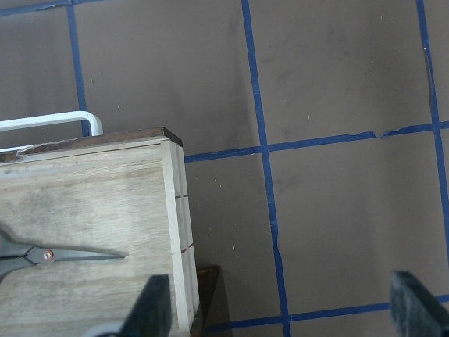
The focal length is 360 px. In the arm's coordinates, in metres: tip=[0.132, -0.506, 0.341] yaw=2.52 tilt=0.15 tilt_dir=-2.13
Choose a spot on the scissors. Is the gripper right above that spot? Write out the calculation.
Scissors: at (17, 255)
Going straight down, the gripper lands at: (264, 204)
Gap right in the image ~ -0.266 m
Gap up in the image ~ -0.037 m
Image right, in the arm's axes = (cos(yaw), sin(yaw)) = (cos(2.52), sin(2.52)) = (-0.813, 0.582)
Image up, in the arm's axes = (-sin(yaw), cos(yaw)) = (-0.582, -0.813)
Move = gap right * image right + gap up * image up = -0.266 * (-0.813, 0.582) + (-0.037) * (-0.582, -0.813) = (0.238, -0.125) m
New position = tip + move = (0.132, -0.506) + (0.238, -0.125) = (0.370, -0.631) m
Length of the move = sqrt(0.238**2 + (-0.125)**2) = 0.269 m
Lined up (within 0.02 m)? 0.269 >= 0.02, so no
